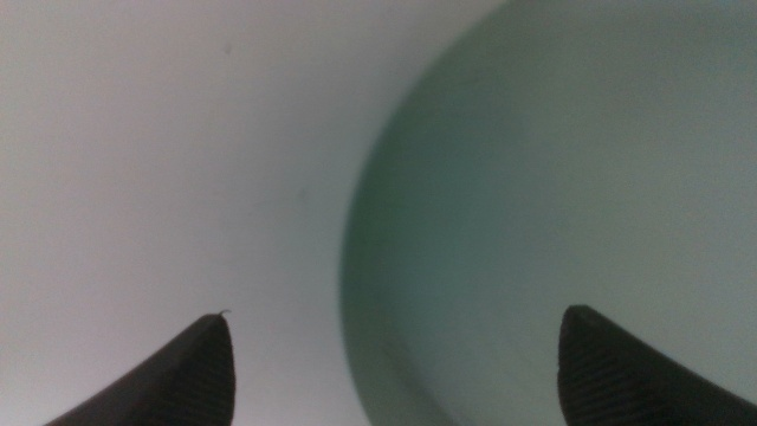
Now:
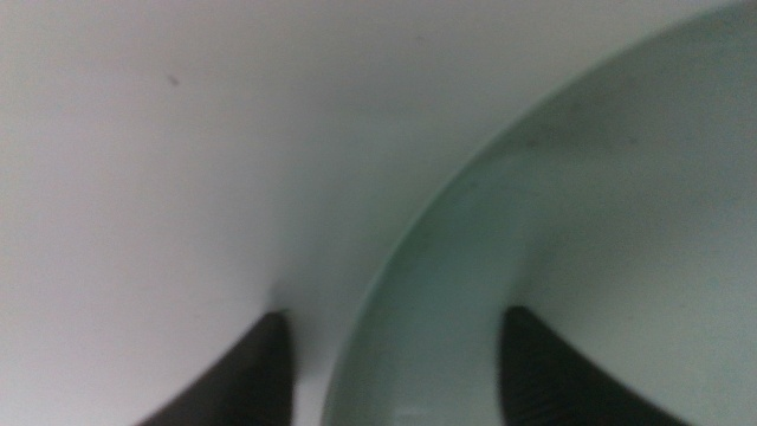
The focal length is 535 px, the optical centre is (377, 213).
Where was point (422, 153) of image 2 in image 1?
[404, 94]
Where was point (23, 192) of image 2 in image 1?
[144, 128]
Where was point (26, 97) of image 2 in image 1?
[148, 65]
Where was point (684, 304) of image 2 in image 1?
[614, 207]
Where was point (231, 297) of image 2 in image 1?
[277, 201]
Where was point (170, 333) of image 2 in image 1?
[237, 228]
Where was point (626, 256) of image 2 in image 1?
[562, 168]
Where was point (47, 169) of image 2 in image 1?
[160, 112]
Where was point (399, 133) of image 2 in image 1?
[387, 80]
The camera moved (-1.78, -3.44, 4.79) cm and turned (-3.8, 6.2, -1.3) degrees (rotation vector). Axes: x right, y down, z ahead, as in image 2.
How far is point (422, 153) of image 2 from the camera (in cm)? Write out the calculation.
Match in image 1: (404, 94)
Lens distortion: small
Without the rotation = (404, 94) rotated by (3.8, -6.2, 1.3) degrees = (349, 56)
Shift in y = 56 - 153 = -97 px
Pixels from centre = 56 - 213 = -157 px
Depth = (focal length * move down - pixels from centre * move ahead) / shift = (535 * (-3.44) - (-157) * 4.79) / (-97) = (-1840.4 - (-752.03)) / (-97) = -1088.37 / (-97) = 11.2 cm
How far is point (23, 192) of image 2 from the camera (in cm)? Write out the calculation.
Match in image 1: (144, 128)
Lens distortion: small
Without the rotation = (144, 128) rotated by (3.8, -6.2, 1.3) degrees = (70, 79)
Shift in y = 79 - 192 = -113 px
Pixels from centre = 79 - 213 = -134 px
Depth = (focal length * move down - pixels from centre * move ahead) / shift = (535 * (-3.44) - (-134) * 4.79) / (-113) = (-1840.4 - (-641.86)) / (-113) = -1198.54 / (-113) = 10.6 cm
